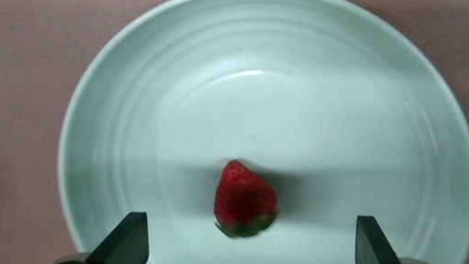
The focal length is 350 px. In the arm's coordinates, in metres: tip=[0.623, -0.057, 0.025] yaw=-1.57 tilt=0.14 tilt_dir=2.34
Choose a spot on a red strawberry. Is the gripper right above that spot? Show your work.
Red strawberry: at (244, 209)
Spot straight below the gripper: (254, 230)
Gap right in the picture ≈ -0.004 m
Gap up in the picture ≈ 0.010 m
Picture right, in the arm's axes = (cos(yaw), sin(yaw)) = (cos(-1.57), sin(-1.57)) = (0.001, -1.000)
Picture up, in the arm's axes = (-sin(yaw), cos(yaw)) = (1.000, 0.001)
Move = gap right × picture right + gap up × picture up = -0.004 × (0.001, -1.000) + 0.010 × (1.000, 0.001) = (0.010, 0.004) m
Goal = tip + move = (0.623, -0.057) + (0.010, 0.004) = (0.633, -0.053) m
Length of the move = √(0.010² + 0.004²) = 0.011 m
Lined up (within 0.02 m)? 0.011 < 0.02, so yes
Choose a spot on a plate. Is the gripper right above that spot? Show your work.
Plate: at (281, 79)
Spot straight below the gripper: (254, 230)
Gap right in the picture ≈ 0.013 m
Gap up in the picture ≈ 0.070 m
Picture right, in the arm's axes = (cos(yaw), sin(yaw)) = (cos(-1.57), sin(-1.57)) = (0.001, -1.000)
Picture up, in the arm's axes = (-sin(yaw), cos(yaw)) = (1.000, 0.001)
Move = gap right × picture right + gap up × picture up = 0.013 × (0.001, -1.000) + 0.070 × (1.000, 0.001) = (0.070, -0.013) m
Goal = tip + move = (0.623, -0.057) + (0.070, -0.013) = (0.693, -0.070) m
Length of the move = √(0.070² + (-0.013)²) = 0.071 m
Lined up (within 0.02 m)? 0.071 ≥ 0.02, so no
